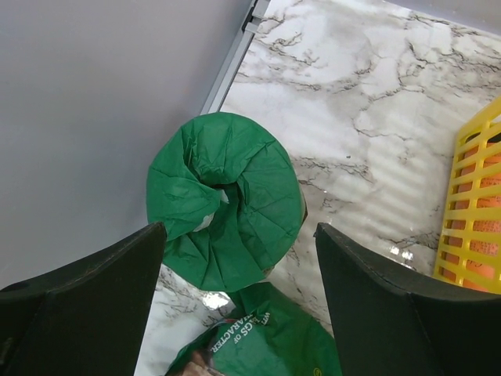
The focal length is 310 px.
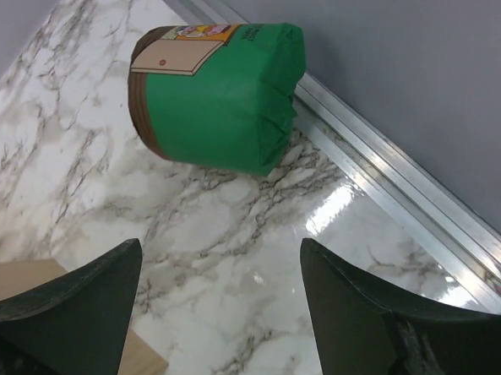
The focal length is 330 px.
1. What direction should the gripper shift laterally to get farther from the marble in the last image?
right
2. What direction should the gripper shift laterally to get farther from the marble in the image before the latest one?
left
